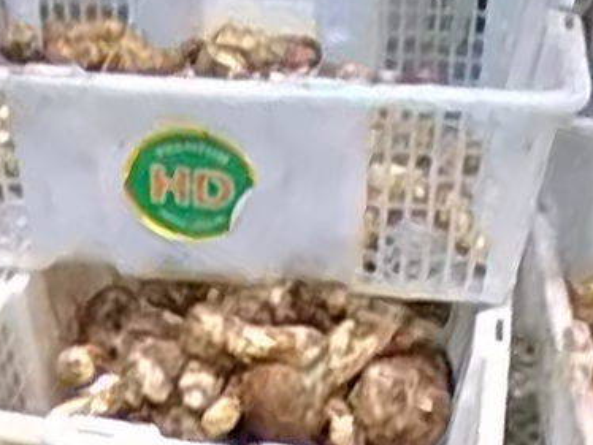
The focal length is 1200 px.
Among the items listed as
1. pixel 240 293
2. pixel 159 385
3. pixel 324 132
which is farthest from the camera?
pixel 240 293

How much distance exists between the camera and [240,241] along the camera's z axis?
2.508ft

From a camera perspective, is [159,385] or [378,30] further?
[378,30]

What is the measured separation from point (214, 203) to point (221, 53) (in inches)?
9.58

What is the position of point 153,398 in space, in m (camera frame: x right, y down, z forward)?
(-0.095, 0.116, 0.784)

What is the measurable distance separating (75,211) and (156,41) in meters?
0.234

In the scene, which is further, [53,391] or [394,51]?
[394,51]

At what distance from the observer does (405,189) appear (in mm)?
753

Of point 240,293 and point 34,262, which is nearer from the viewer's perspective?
point 34,262

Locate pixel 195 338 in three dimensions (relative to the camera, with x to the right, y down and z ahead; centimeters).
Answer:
(-6.7, 7.7, 79.2)

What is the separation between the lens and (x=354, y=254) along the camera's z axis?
74.8 centimetres

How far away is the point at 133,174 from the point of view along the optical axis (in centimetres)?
75.7

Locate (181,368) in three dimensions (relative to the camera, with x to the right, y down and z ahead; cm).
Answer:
(-7.6, 9.7, 79.3)

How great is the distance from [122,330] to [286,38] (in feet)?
0.880

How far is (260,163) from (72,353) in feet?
0.738

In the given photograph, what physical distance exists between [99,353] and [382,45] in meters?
0.350

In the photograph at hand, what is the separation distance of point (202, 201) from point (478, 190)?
7.00 inches

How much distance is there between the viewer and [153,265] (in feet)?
2.595

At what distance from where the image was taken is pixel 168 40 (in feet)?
3.179

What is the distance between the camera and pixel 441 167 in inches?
28.77

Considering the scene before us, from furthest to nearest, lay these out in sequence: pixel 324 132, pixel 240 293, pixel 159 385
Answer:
pixel 240 293 → pixel 159 385 → pixel 324 132

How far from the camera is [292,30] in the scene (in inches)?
37.79

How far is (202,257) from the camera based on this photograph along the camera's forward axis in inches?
30.78
